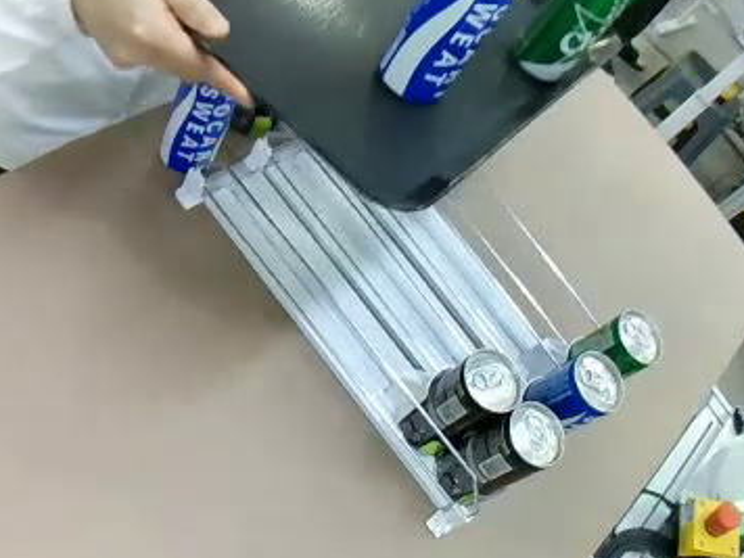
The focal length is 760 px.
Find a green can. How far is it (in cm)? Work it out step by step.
Location: (630, 339)
Edge pixels: (603, 326), (632, 372)
Size in the image = sqrt((632 - 603)**2 + (372 - 326)**2) = 54 px
Real size ~ 4.6 cm
Depth = focal length * real size / size in the image = 760 * 4.6 / 54 = 64.7 cm
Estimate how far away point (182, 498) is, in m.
0.56
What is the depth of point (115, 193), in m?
0.62
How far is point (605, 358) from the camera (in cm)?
59.2
